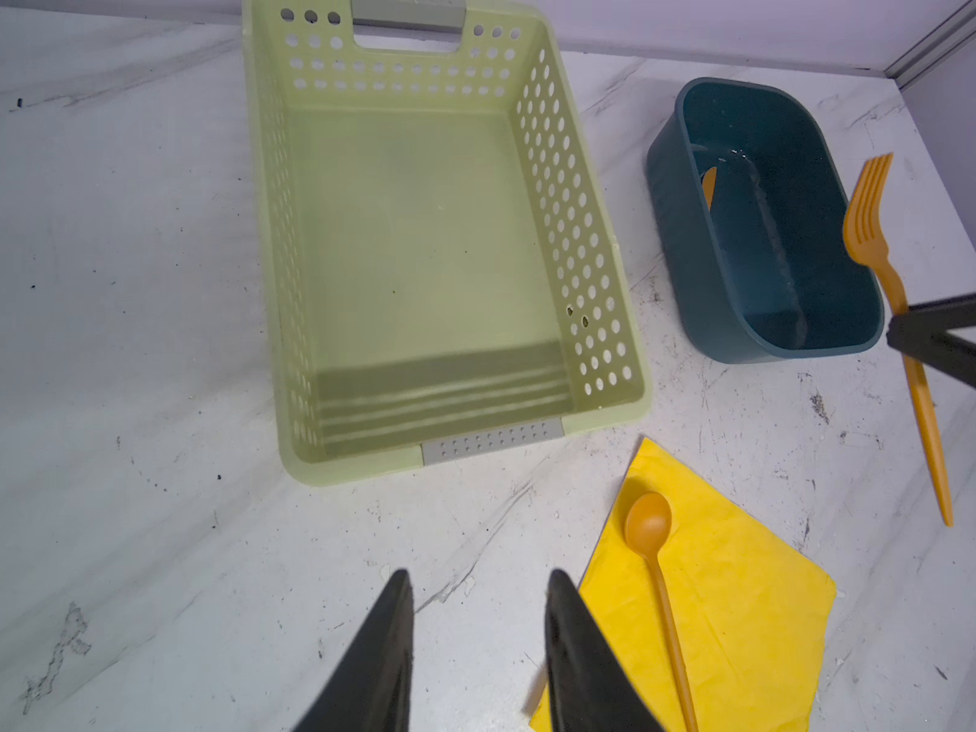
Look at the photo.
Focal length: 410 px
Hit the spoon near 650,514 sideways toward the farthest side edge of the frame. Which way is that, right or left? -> left
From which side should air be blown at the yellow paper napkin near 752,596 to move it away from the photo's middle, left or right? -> left
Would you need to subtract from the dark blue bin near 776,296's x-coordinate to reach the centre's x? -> yes
